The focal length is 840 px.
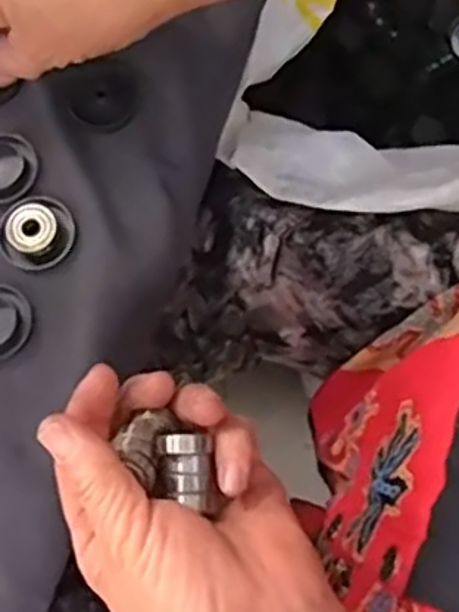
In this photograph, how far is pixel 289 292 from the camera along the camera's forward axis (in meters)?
0.461

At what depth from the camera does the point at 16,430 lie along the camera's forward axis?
14.68 inches

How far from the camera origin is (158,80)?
39.9 centimetres

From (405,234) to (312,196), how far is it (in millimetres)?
60

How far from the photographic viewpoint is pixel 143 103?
0.397 meters

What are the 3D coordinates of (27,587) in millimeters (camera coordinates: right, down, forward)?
(-83, 116, 362)

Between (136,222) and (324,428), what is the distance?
21.6 cm

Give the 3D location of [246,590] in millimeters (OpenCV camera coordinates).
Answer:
(6, 97, 294)

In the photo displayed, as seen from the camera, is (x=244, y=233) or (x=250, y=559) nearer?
(x=250, y=559)

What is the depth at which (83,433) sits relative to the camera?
31.0 cm

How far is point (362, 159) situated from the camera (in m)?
0.483

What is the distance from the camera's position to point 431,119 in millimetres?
665

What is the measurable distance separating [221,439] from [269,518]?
3.4 cm

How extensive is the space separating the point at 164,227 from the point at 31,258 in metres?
0.061

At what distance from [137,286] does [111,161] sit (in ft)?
0.196

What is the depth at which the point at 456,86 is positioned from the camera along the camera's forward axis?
670 mm

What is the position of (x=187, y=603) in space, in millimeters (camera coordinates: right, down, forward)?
(-14, 98, 286)

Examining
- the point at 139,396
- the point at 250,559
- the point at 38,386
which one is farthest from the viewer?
the point at 38,386

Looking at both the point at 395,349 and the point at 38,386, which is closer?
the point at 38,386

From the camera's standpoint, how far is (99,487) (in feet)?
0.997

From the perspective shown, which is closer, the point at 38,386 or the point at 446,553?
the point at 446,553

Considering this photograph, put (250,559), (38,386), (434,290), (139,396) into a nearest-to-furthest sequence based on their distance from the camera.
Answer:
(250,559), (139,396), (38,386), (434,290)

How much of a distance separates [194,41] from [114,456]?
0.207 m
